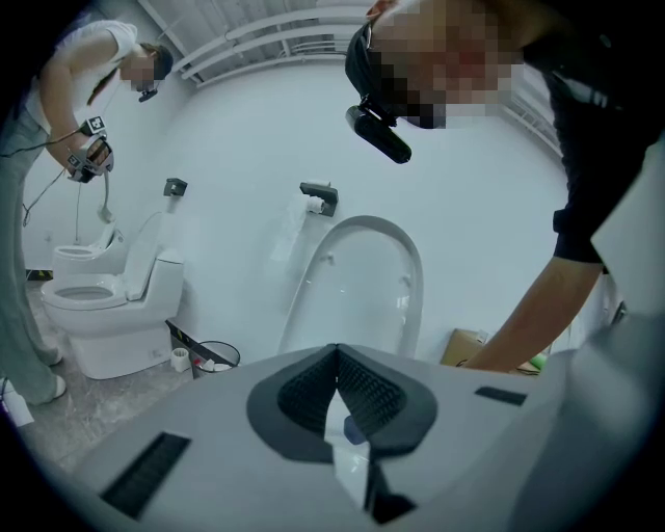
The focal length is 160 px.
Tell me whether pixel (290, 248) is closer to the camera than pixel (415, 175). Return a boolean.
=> True
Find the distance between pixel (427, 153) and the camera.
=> 26 in
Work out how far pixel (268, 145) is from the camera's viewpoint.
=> 29 in
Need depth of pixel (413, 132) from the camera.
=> 26 in
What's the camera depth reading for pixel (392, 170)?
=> 27 in
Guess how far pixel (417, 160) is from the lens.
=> 26 in
